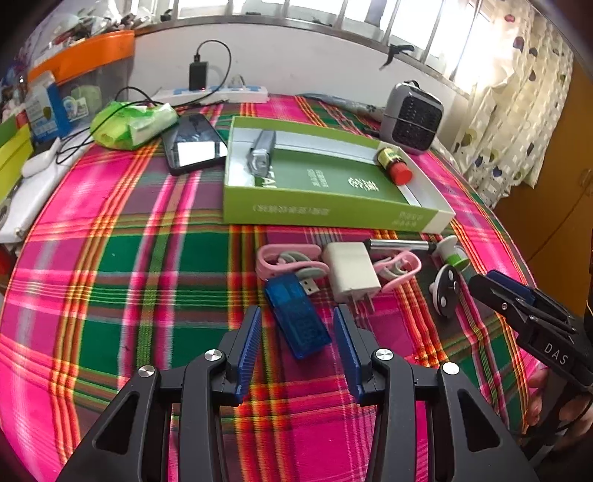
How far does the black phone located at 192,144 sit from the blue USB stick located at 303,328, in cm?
24.6 centimeters
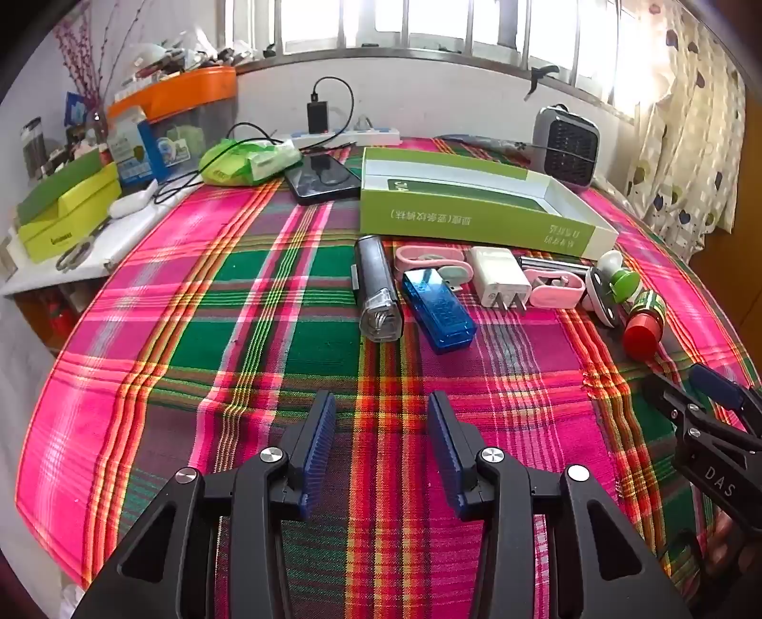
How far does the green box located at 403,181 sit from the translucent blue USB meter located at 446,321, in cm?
21.6 centimeters
